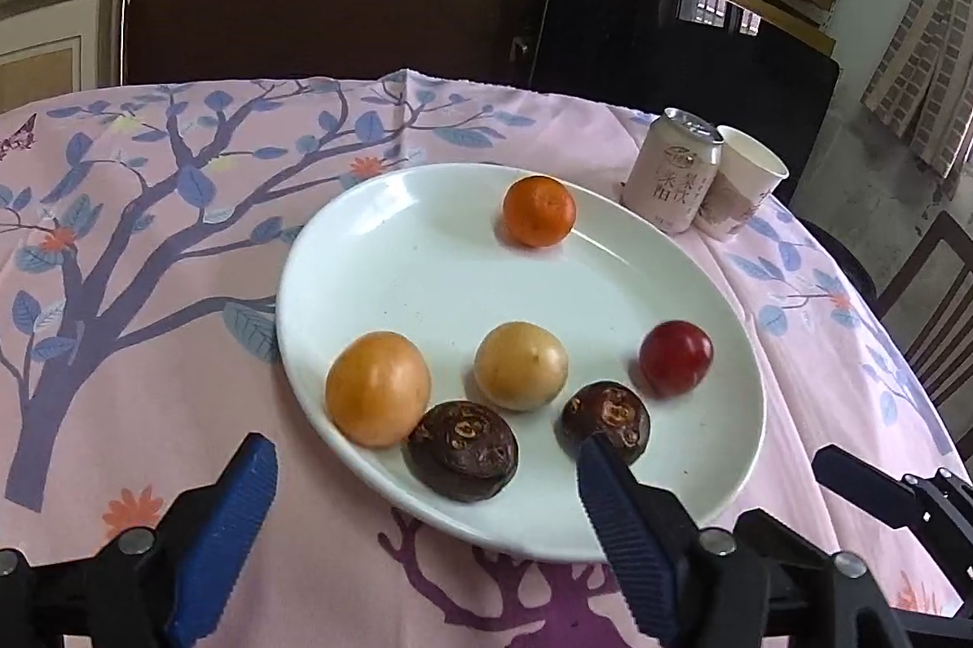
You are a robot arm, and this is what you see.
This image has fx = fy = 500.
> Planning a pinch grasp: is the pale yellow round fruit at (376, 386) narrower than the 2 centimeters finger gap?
no
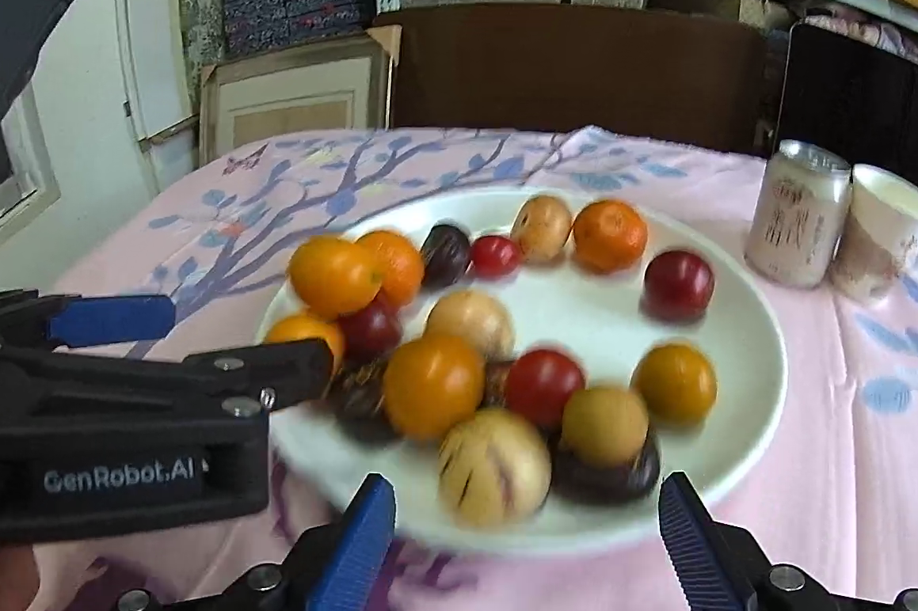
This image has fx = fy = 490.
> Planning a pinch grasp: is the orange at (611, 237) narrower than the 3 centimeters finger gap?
no
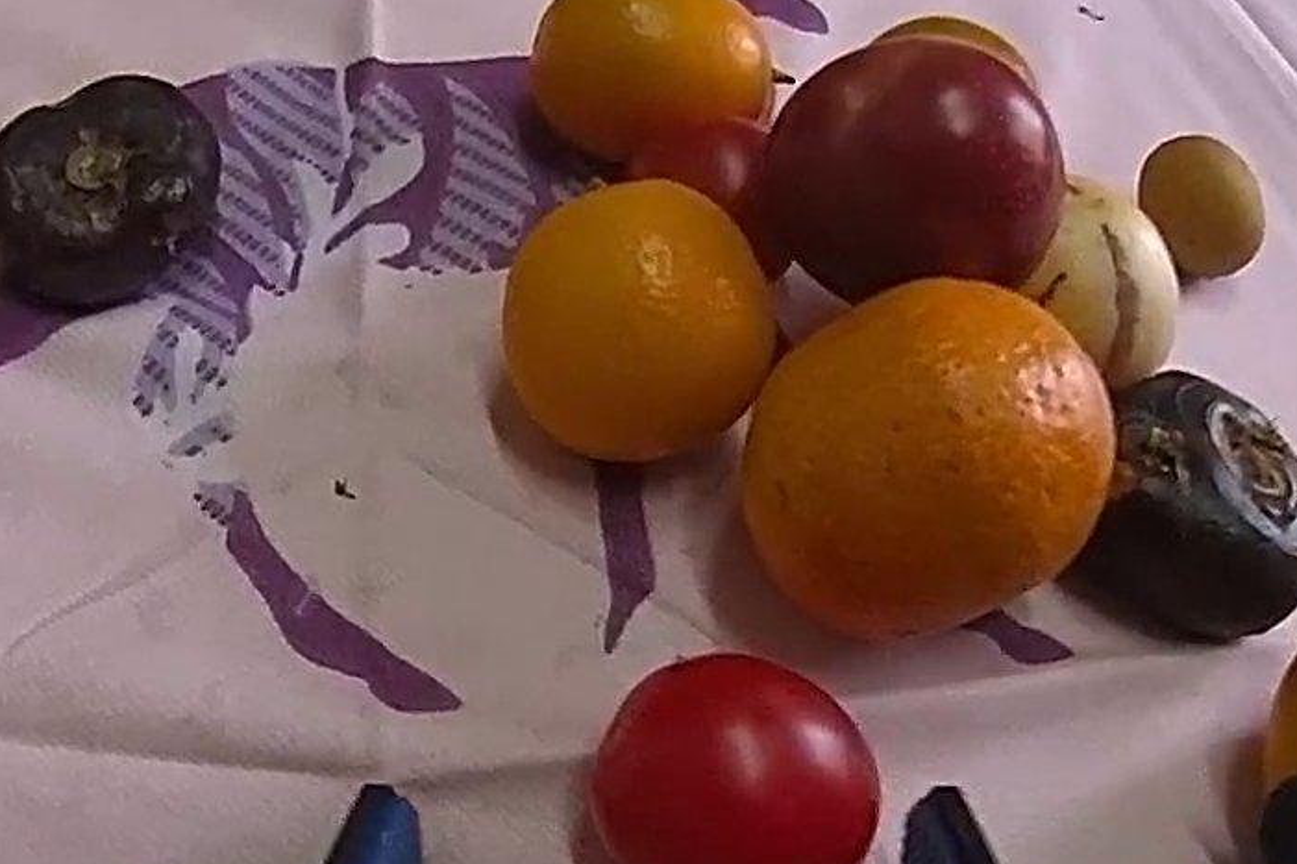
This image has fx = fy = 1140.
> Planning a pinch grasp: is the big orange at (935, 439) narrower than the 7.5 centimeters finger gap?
yes
